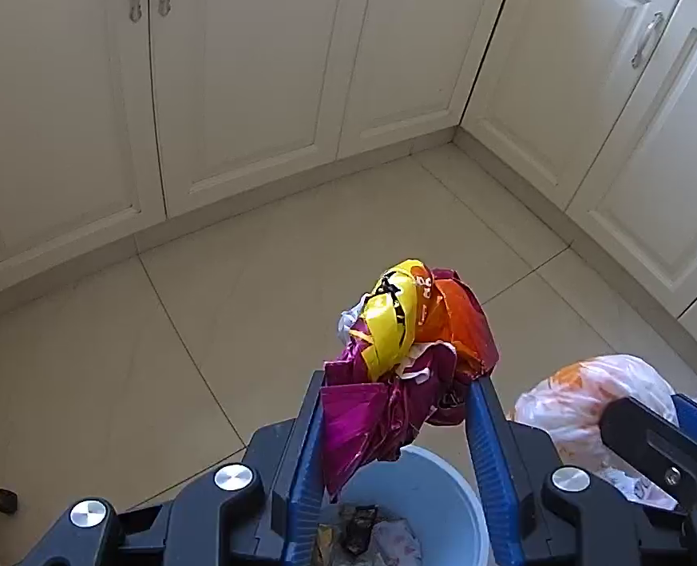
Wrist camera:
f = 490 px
does point (53, 507) sit further than 30cm away from the lens Answer: Yes
please estimate depth for point (590, 314) Answer: Depth: 107.8cm.
Verify: point (560, 243) has smaller depth from the camera than point (80, 251). Answer: No
